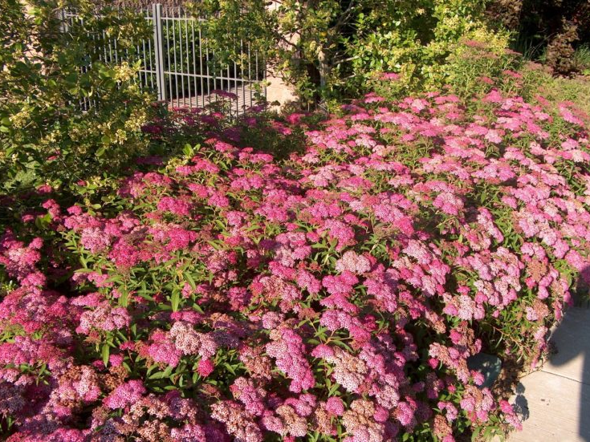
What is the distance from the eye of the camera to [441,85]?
731 cm

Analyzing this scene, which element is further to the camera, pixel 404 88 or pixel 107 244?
pixel 404 88

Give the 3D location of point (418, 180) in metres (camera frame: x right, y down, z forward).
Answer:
(1.10, -0.36, 4.50)

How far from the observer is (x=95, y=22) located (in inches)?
157

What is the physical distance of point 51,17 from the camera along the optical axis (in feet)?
12.5

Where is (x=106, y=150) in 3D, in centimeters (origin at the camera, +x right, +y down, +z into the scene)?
(-141, -53, 379)

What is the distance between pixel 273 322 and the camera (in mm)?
2575

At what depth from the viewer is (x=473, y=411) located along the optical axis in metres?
2.98

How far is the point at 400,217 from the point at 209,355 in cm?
165

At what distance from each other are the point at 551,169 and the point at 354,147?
1884 millimetres

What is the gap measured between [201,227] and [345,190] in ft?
4.05

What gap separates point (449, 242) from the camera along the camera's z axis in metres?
3.64

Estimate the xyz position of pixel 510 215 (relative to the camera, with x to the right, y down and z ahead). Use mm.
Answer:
(1775, -46, 4177)

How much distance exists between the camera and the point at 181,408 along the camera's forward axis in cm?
206

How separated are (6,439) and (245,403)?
3.11 feet

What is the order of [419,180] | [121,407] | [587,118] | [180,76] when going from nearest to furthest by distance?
1. [121,407]
2. [419,180]
3. [587,118]
4. [180,76]

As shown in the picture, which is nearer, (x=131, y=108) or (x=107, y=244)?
(x=107, y=244)

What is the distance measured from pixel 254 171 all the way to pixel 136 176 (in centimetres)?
90

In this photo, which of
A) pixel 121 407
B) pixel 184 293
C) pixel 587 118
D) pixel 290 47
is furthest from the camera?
pixel 290 47

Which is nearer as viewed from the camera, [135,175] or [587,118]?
[135,175]

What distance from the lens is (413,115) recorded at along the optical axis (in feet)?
17.7

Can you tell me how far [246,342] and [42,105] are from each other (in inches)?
93.4

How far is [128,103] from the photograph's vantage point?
396 centimetres
